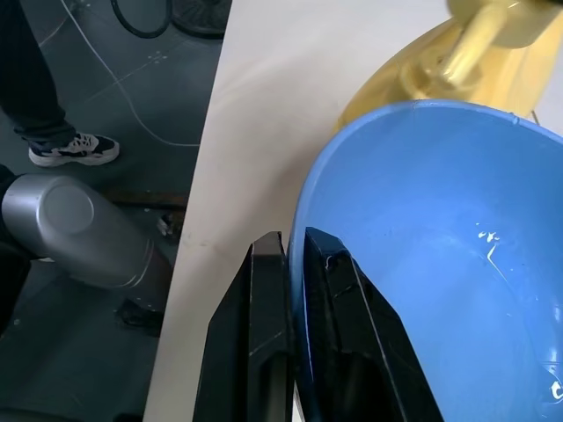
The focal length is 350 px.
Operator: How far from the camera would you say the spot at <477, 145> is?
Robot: 13 centimeters
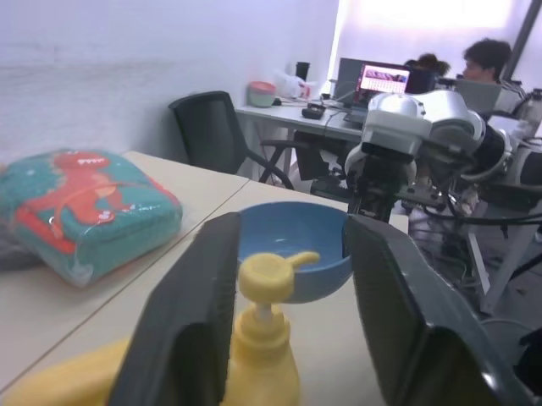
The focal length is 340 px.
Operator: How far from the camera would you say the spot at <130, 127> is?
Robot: 86 centimeters
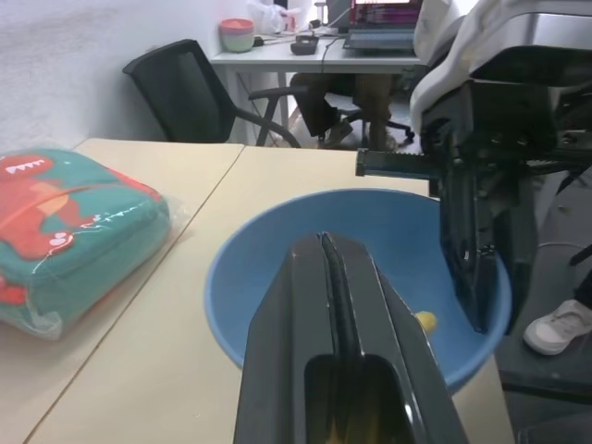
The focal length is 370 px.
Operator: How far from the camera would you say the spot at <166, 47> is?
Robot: 95 centimeters
